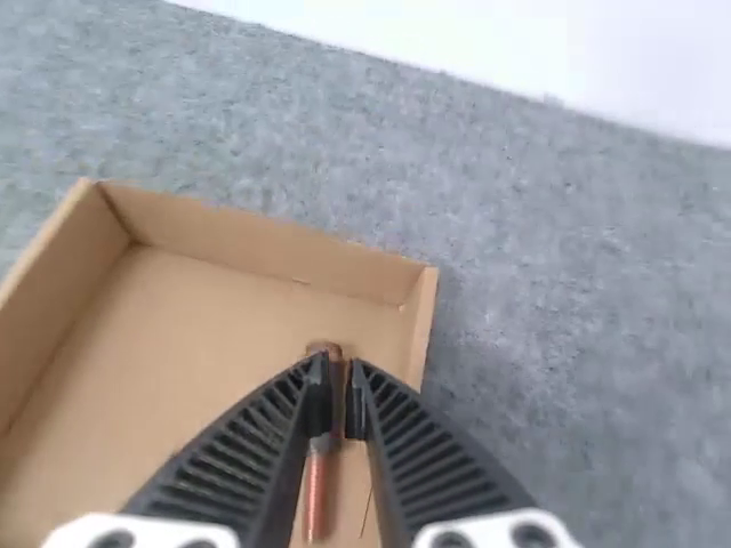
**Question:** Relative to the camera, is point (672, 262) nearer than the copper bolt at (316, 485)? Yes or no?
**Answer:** no

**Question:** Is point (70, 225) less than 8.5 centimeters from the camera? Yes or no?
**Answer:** no

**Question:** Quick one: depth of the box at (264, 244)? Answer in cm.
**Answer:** 22.2

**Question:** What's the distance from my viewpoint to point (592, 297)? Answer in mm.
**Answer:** 251

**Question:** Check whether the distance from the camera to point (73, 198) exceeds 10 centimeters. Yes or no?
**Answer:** yes

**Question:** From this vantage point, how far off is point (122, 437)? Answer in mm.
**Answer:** 204

